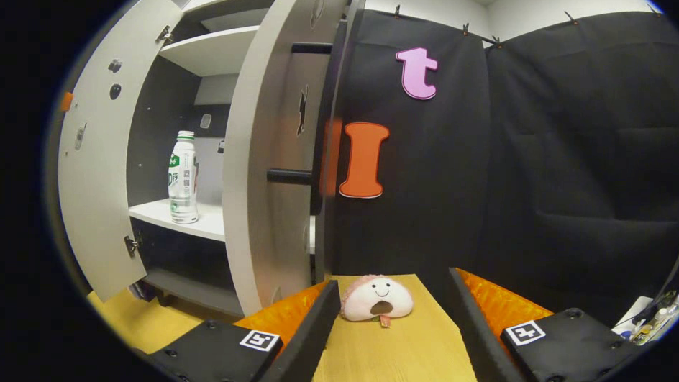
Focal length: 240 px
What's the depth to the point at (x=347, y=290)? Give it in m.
0.664 metres.
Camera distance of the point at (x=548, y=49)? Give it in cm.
48.7 centimetres.
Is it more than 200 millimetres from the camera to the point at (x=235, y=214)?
No.
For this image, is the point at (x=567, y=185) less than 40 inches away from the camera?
Yes.
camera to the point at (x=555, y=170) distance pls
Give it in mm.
570 millimetres.
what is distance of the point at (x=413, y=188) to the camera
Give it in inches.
36.7 inches.
